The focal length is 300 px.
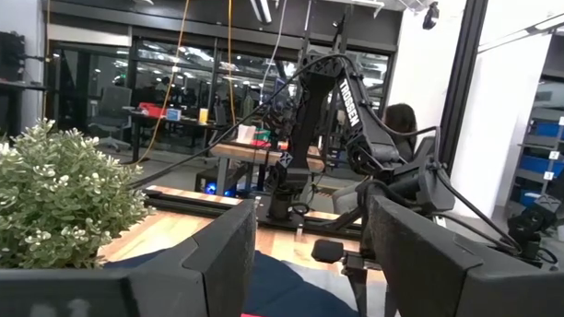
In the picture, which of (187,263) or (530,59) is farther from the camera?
(530,59)

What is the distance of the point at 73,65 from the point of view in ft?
13.47

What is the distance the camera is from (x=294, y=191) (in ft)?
2.36

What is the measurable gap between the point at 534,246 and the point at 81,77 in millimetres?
5015

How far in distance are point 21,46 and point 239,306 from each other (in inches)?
192.68

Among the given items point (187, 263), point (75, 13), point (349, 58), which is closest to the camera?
point (187, 263)

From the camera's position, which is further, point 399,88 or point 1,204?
point 399,88

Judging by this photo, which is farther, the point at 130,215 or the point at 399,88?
the point at 399,88

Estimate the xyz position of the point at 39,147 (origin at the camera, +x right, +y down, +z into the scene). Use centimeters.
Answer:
(-23.9, -1.0, 29.1)

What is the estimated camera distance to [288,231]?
0.71m

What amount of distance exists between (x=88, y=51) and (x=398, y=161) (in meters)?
4.86

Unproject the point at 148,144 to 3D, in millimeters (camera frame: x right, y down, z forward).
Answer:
(-1823, -195, 4082)

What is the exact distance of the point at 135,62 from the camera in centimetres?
421.1

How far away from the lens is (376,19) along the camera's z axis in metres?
4.39

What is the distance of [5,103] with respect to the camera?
11.164 ft

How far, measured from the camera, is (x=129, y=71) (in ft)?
13.76

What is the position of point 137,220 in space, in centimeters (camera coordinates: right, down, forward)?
(-16.6, 7.2, 34.3)

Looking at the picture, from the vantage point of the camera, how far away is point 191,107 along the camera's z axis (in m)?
4.28

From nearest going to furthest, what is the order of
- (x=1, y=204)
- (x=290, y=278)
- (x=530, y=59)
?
1. (x=1, y=204)
2. (x=290, y=278)
3. (x=530, y=59)

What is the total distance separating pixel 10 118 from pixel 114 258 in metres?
4.22

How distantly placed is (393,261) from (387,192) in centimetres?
36.8

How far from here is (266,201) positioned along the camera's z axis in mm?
819

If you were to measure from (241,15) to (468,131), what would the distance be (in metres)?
3.33
